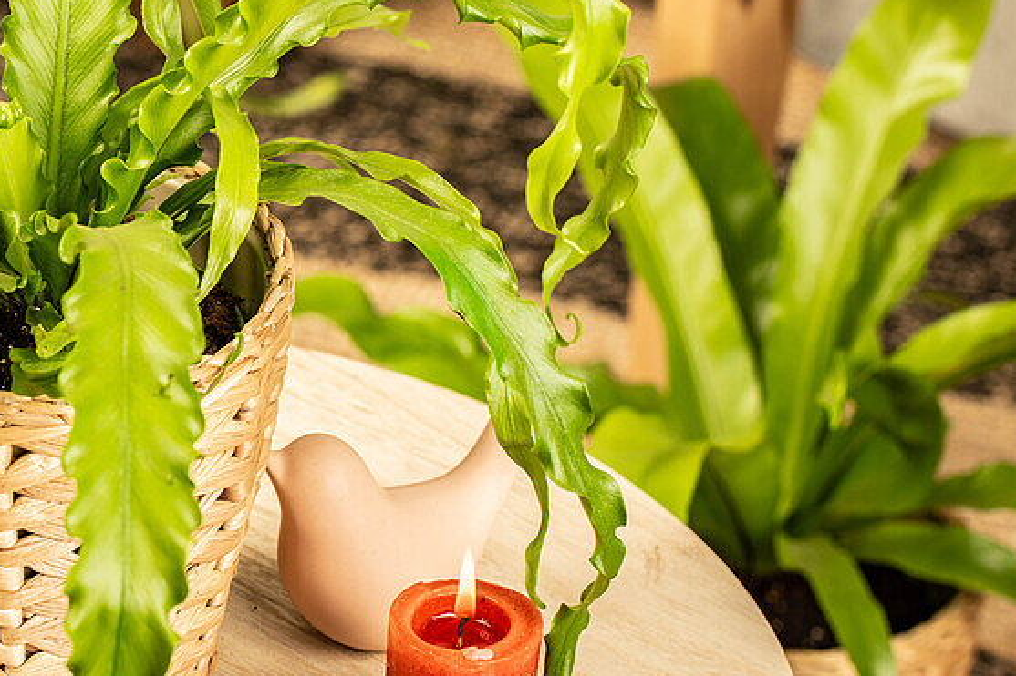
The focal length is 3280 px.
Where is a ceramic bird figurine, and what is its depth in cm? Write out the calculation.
Position in the image: (376, 529)
Endpoints: (279, 563), (515, 480)
Span in the image = √((515 - 279)² + (563 - 480)²) = 250 px
Real span ≈ 7.3 cm
Depth = focal length · real span / span in the image = 3280 · 7.3 / 250 = 95.8 cm
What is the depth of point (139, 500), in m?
0.794
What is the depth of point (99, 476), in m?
0.796
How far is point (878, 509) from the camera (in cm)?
121.0
